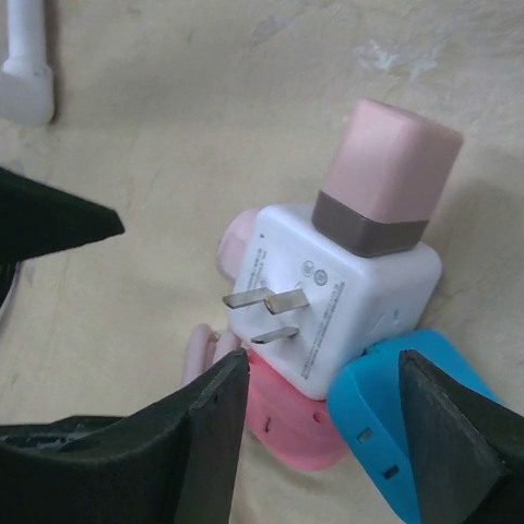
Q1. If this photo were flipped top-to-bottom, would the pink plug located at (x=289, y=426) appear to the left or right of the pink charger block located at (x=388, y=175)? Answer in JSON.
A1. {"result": "left"}

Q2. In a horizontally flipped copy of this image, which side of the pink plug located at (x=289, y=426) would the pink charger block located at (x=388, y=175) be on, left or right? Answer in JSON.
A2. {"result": "left"}

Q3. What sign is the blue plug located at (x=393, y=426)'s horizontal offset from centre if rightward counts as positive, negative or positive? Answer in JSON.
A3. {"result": "positive"}

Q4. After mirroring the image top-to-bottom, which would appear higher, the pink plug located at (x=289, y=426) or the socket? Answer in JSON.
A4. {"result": "the pink plug"}

